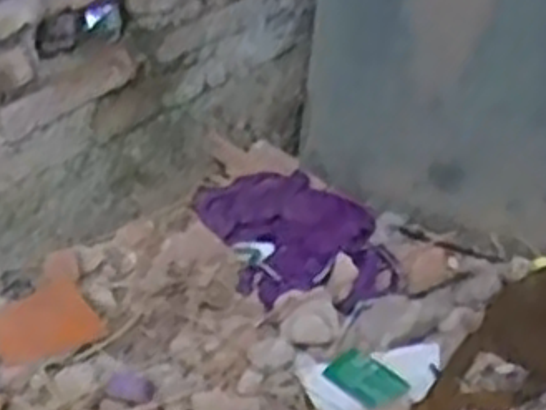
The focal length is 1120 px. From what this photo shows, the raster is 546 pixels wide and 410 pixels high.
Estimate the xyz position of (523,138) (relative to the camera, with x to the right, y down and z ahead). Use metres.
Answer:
(0.306, -0.081, 1.370)

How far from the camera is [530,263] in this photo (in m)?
1.375

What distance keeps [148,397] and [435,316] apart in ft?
1.177

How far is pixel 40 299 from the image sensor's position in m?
1.466

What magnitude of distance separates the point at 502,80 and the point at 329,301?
34.6 centimetres

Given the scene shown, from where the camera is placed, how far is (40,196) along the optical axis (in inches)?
59.99

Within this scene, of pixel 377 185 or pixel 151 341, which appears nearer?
pixel 151 341

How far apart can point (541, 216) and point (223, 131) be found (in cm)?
51.5

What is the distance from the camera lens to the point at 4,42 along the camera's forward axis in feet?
4.742

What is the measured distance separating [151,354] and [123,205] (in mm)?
297

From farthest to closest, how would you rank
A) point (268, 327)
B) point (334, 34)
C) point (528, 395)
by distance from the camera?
point (334, 34), point (268, 327), point (528, 395)

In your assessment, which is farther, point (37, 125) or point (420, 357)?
point (37, 125)

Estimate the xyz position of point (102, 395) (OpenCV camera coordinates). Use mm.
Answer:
(-194, 217, 1271)

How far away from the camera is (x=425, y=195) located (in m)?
1.514

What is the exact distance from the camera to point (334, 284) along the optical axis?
4.651ft

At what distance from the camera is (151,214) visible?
160.3 centimetres

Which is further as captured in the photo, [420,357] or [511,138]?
[511,138]

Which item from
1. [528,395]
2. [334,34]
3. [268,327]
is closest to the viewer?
[528,395]

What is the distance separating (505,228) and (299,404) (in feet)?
1.211

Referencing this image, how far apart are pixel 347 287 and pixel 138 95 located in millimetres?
430

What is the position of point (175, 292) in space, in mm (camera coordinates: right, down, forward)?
(-128, 115, 1463)

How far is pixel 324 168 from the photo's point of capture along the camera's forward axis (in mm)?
1645

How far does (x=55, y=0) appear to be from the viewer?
149.0 cm
